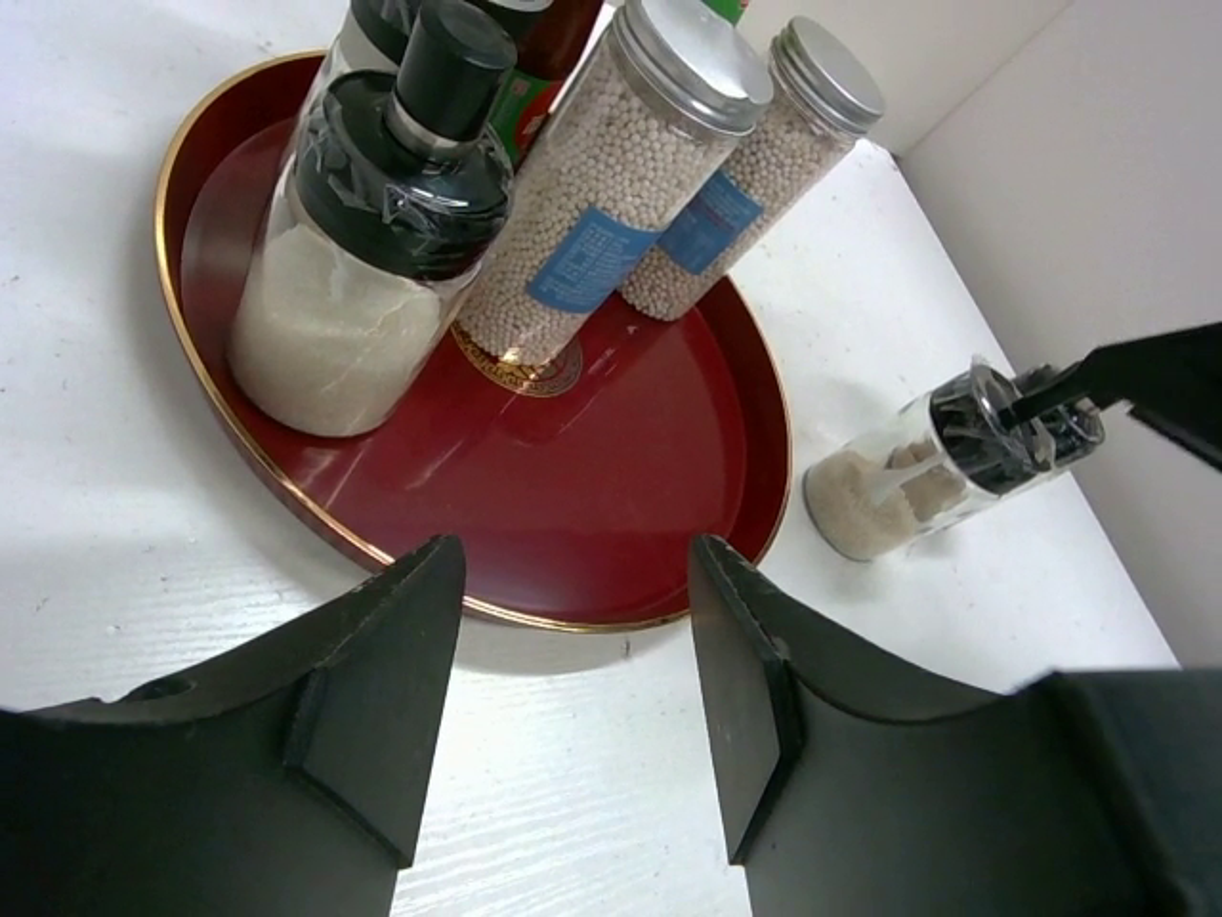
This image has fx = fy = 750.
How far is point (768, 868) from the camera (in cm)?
8.5
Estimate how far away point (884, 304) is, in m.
0.62
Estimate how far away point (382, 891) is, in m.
0.10
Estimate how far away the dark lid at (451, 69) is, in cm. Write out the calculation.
True span ≈ 2.3 cm
Edge pixels: (408, 48), (497, 91)
Span in the image = √((497 - 408)² + (91 - 48)²) = 99 px
Distance = focal length · true span / span in the image = 750 · 2.3 / 99 = 17.4 cm
